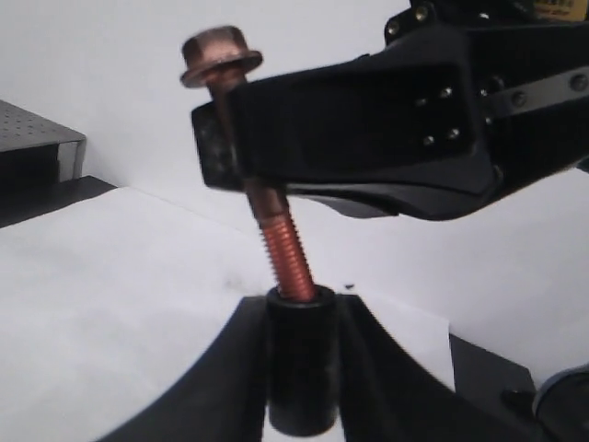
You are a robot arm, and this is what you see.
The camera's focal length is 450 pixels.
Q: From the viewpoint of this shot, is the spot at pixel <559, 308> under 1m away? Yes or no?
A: Yes
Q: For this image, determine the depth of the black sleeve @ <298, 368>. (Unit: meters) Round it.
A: Approximately 0.10m.
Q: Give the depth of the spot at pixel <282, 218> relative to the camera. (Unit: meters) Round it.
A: Close to 0.10m.
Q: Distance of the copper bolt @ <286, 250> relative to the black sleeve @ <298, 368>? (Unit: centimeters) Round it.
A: Around 3cm, point to point.
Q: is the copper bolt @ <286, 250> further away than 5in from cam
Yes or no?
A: No
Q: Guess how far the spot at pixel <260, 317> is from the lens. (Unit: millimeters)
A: Close to 101mm.
